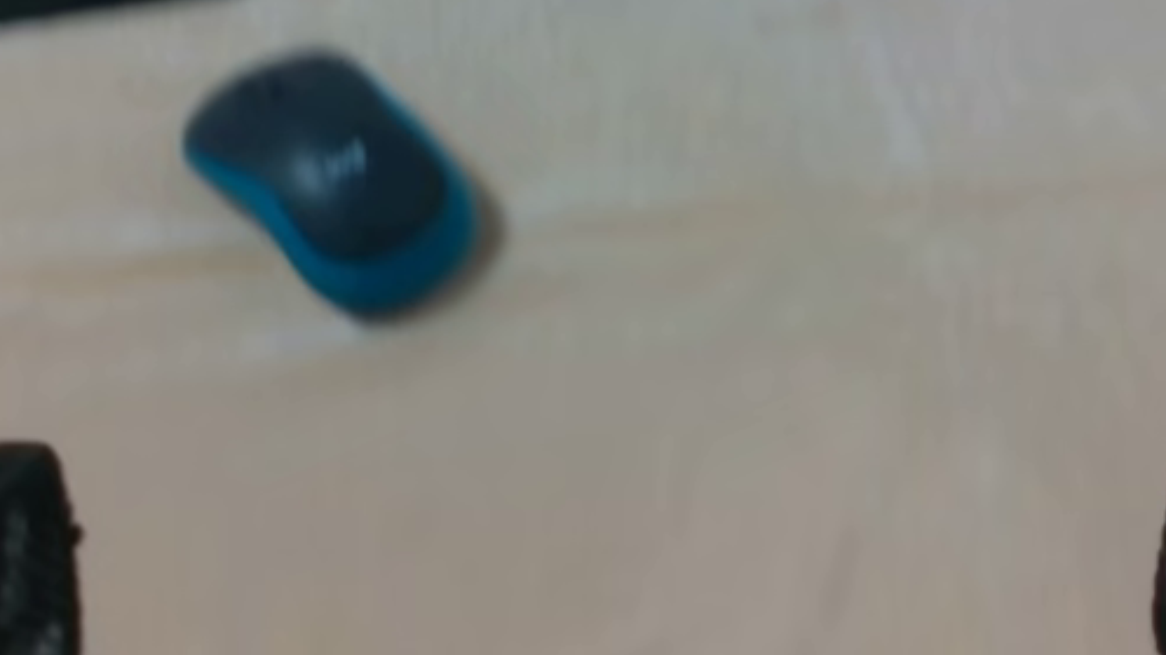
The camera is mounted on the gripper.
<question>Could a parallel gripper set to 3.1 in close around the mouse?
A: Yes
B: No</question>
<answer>A</answer>
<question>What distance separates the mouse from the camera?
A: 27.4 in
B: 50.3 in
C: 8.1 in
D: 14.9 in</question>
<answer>D</answer>
